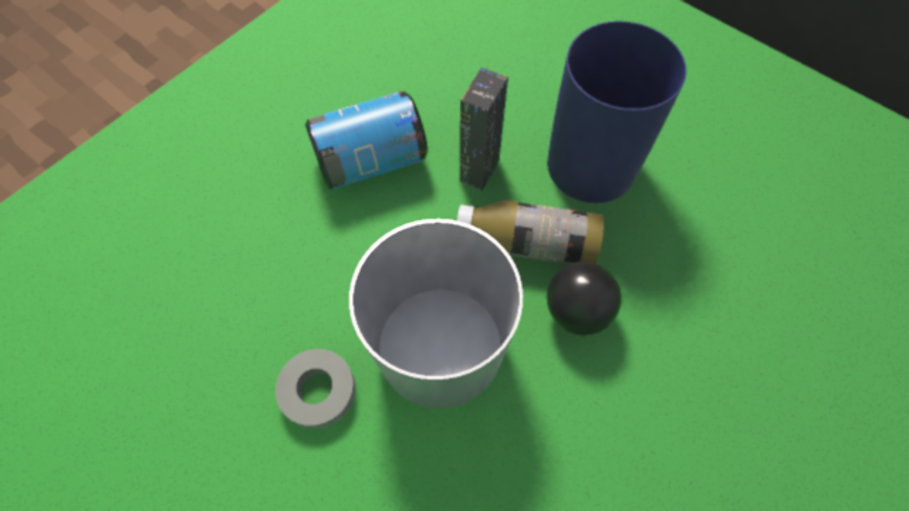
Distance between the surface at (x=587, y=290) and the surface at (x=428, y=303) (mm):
154
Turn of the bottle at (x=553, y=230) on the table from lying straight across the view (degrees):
10
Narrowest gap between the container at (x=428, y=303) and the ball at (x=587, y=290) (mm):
42
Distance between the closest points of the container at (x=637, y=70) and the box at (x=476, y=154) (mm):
48
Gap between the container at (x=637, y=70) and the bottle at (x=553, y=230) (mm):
32
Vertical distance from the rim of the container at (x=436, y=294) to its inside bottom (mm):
121
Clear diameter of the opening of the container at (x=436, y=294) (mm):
126
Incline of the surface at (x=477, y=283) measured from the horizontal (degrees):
87
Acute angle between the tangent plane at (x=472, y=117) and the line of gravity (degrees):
0
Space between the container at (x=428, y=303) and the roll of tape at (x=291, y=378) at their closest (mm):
24
